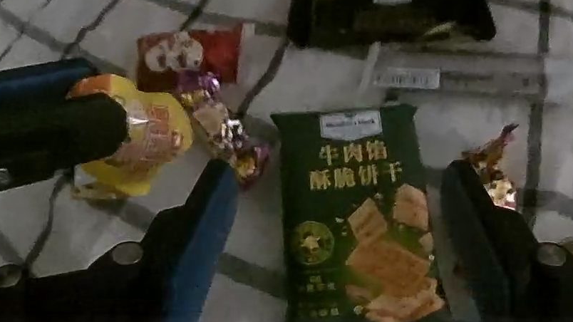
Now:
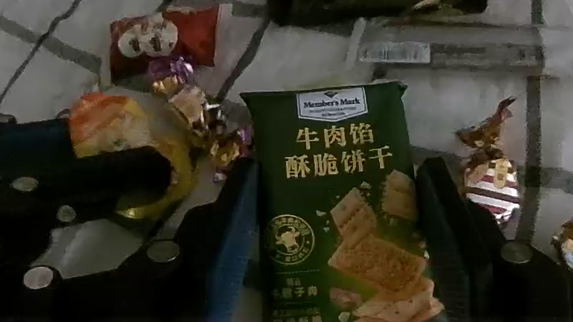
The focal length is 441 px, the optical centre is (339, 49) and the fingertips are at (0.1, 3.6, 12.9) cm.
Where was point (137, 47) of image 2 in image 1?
[163, 62]
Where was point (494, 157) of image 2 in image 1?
[496, 178]
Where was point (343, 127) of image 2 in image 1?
[360, 144]
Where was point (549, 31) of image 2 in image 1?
[553, 60]
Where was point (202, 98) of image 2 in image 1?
[224, 113]
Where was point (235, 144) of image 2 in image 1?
[251, 158]
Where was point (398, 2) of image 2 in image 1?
[411, 28]
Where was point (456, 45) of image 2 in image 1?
[464, 72]
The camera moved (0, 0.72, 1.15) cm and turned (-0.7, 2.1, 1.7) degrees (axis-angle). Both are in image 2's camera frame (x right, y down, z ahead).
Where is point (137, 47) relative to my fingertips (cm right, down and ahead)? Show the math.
Same point in image 1: (163, 62)
Lens distortion: too large to triangulate
Estimated depth ≈ 16.3 cm
Right of the camera ≈ -8.1 cm
Down from the camera ≈ -0.1 cm
From the fingertips = (right, down, depth) - fingertips = (-8.1, -0.1, 16.3) - (0.1, 3.6, 12.9) = (-8.2, -3.7, 3.4) cm
Between the fingers? no
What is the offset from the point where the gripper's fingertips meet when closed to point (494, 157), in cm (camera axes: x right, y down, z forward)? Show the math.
Same point in image 1: (496, 178)
Lens distortion: too large to triangulate
Estimated depth ≈ 12.7 cm
Right of the camera ≈ 4.8 cm
Down from the camera ≈ 3.3 cm
From the fingertips = (right, down, depth) - fingertips = (4.8, 3.3, 12.7) - (0.1, 3.6, 12.9) = (4.7, -0.3, -0.2) cm
Between the fingers? maybe
